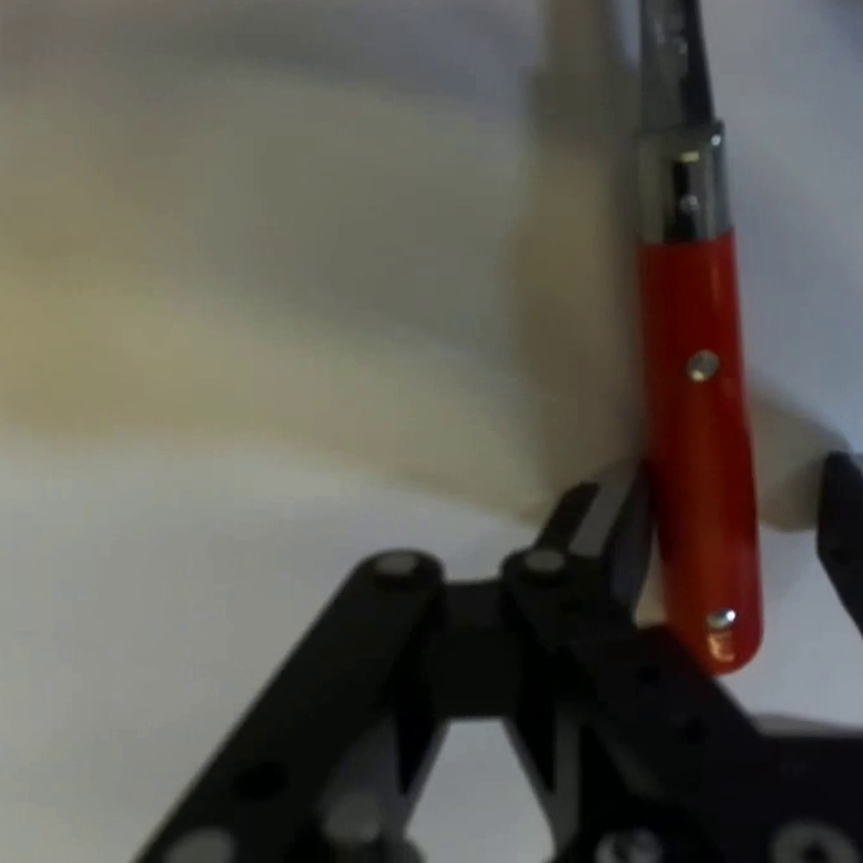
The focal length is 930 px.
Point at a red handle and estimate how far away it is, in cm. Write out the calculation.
Location: (701, 420)
Opposite edges: (649, 458), (751, 450)
Span in the image = √((751 − 649)² + (458 − 450)²) = 102 px
Physical span ≈ 1.6 cm
Depth = focal length × physical span / span in the image = 930 × 1.6 / 102 = 14.6 cm
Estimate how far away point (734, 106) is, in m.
0.14
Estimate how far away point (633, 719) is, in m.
0.09
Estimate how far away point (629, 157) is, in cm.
14.4
